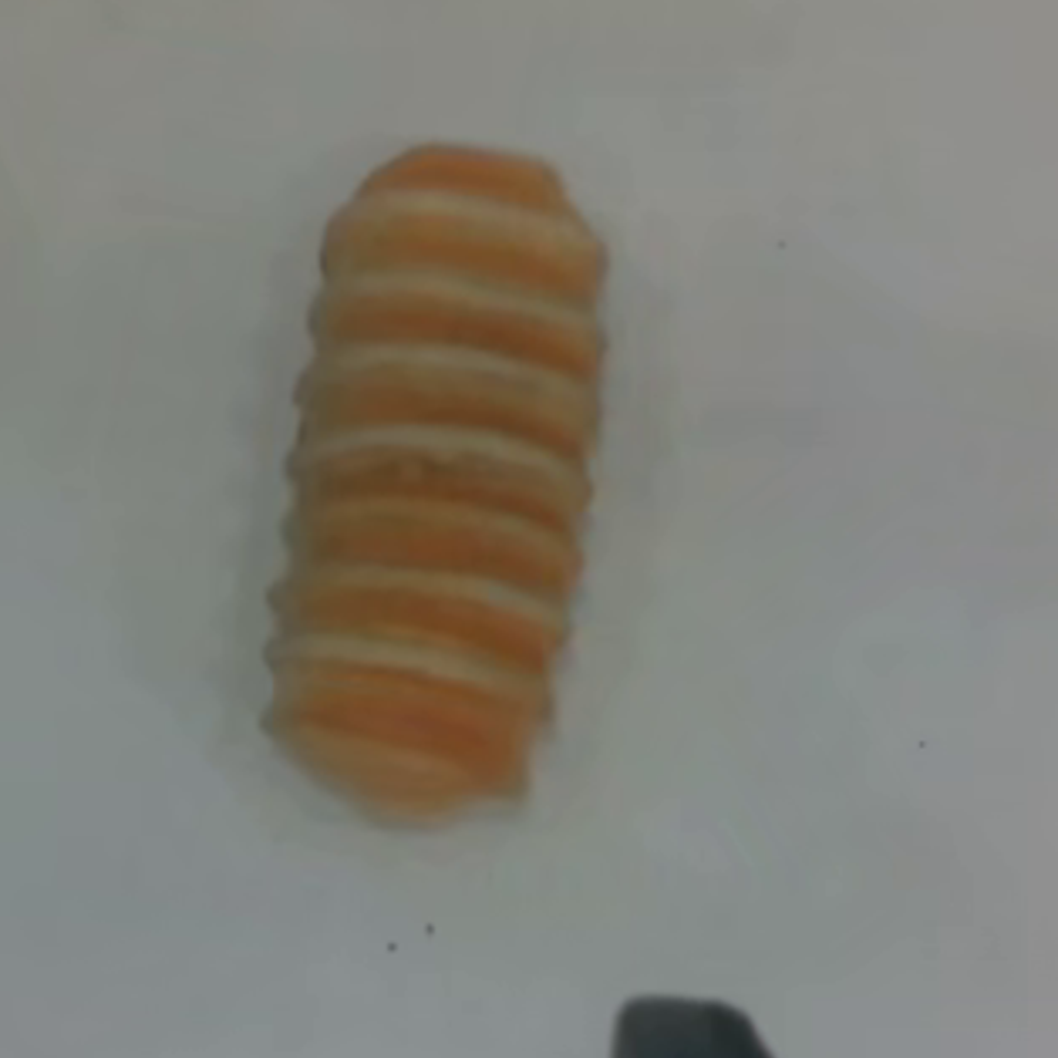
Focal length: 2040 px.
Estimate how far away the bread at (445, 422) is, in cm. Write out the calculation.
Actual size ~ 14.7 cm
Opposite edges: (400, 813), (477, 151)
Size in the image = sqrt((477 - 400)**2 + (813 - 151)**2) = 666 px
Distance from the camera = focal length * actual size / size in the image = 2040 * 14.7 / 666 = 45.0 cm
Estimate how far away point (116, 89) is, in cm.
49.9
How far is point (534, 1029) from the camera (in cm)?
41.8
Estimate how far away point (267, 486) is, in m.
0.462
